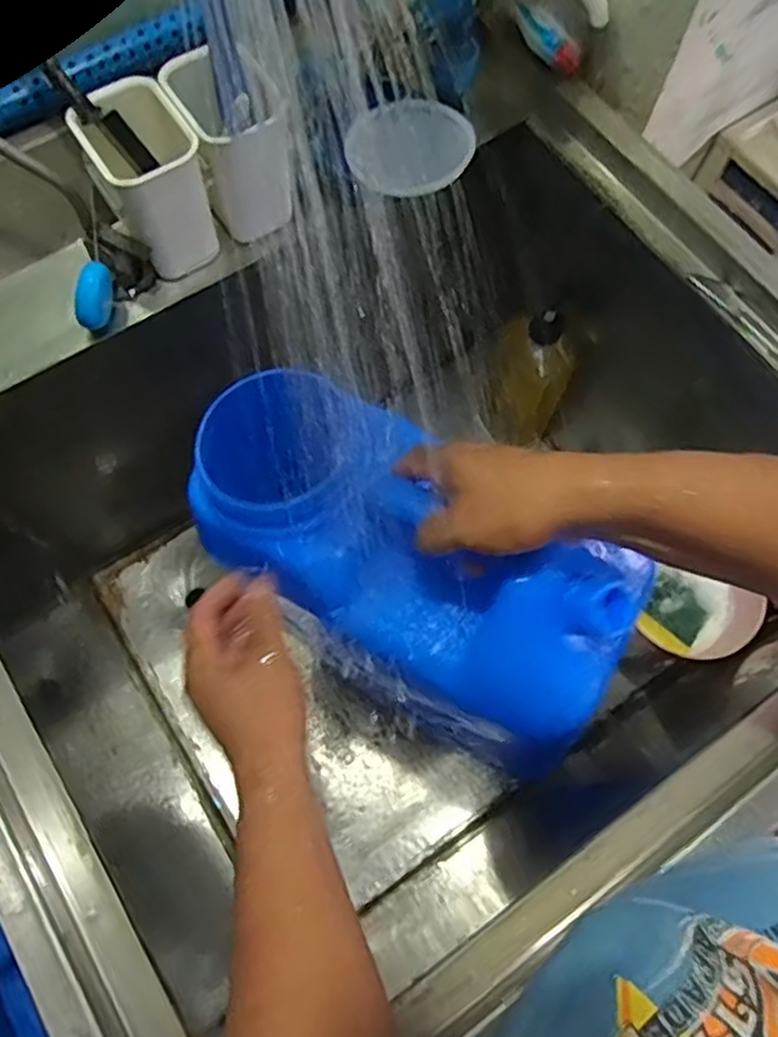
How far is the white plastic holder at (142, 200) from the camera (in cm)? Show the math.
Endpoints: (97, 89), (212, 261)
True size ≈ 16.2 cm
Size in pixels = √((212 − 97)² + (261 − 89)²) = 207 px
Focal length ≈ 690 px
Depth = focal length × true size / size in pixels = 690 × 16.2 / 207 = 54.0 cm
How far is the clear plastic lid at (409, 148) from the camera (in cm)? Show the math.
Endpoints: (343, 148), (476, 148)
True size ≈ 11.4 cm
Size in pixels = 476 − 343 = 133 px
Depth = focal length × true size / size in pixels = 690 × 11.4 / 133 = 59.1 cm
